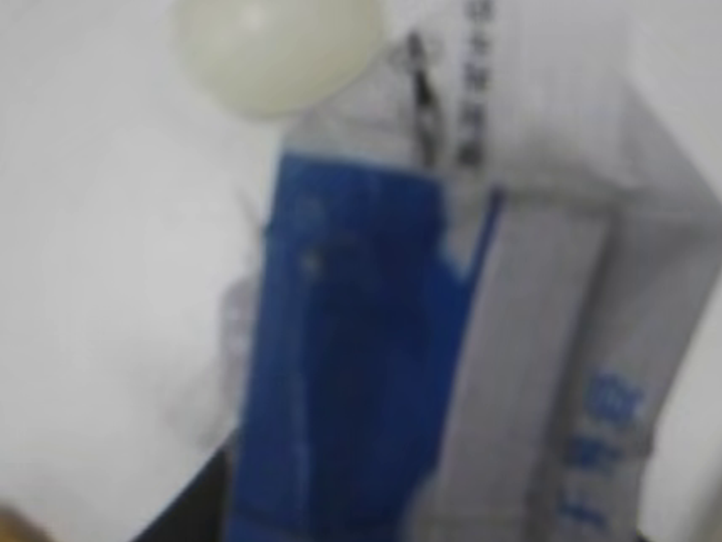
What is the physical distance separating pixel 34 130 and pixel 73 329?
64 millimetres

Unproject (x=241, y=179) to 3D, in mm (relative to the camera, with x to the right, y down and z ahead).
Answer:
(-39, -30, 267)

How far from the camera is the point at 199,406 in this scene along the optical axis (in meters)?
0.265

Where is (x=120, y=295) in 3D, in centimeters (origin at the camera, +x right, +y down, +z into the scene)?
(-7.7, 0.8, 26.4)

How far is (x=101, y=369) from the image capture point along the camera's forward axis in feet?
0.860

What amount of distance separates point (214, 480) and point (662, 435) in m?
0.218

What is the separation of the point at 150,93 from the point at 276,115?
4.1 cm

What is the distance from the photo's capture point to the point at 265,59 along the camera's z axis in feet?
0.859

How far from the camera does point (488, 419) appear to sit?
0.074 m

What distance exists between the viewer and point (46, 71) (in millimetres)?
265

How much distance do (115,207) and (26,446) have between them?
79mm

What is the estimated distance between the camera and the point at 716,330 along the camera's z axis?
0.284 metres

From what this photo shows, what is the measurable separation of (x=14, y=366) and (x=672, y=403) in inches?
8.41

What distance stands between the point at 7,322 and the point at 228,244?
71 millimetres

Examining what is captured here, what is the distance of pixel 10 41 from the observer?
0.869 feet

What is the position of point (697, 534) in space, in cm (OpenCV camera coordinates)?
(11.3, 8.8, 27.7)

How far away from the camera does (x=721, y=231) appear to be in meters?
0.287

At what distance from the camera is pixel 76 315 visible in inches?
10.32
